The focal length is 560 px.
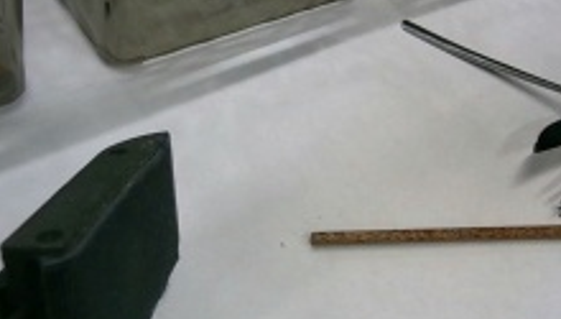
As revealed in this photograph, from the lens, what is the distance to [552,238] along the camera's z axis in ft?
0.819

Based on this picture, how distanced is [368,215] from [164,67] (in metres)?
0.106

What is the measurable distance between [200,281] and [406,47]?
0.580 ft

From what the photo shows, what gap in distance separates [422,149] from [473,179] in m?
0.028

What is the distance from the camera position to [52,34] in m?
0.230

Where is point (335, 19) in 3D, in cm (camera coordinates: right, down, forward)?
(3.0, -7.5, 29.2)

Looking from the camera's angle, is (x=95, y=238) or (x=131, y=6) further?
(x=131, y=6)

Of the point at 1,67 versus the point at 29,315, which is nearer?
the point at 29,315

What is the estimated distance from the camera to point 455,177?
9.98 inches

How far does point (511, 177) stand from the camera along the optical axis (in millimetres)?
265

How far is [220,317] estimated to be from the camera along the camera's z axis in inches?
7.33

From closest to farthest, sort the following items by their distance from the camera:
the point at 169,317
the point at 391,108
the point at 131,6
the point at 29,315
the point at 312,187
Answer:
the point at 29,315 → the point at 169,317 → the point at 131,6 → the point at 312,187 → the point at 391,108

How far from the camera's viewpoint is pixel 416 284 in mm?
215

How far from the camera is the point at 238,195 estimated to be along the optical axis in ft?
0.704

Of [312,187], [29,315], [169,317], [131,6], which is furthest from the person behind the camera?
[312,187]

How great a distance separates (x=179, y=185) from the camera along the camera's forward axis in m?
0.210

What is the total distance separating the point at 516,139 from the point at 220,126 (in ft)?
0.520

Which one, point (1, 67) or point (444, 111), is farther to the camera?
point (444, 111)

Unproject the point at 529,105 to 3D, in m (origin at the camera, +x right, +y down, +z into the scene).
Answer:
(0.142, -0.030, 0.302)

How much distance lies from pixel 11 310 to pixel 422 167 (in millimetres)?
206

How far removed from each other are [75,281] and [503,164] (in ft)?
0.796

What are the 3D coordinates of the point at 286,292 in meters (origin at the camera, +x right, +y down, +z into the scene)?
(0.003, 0.046, 0.198)

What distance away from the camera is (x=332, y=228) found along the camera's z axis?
218 mm
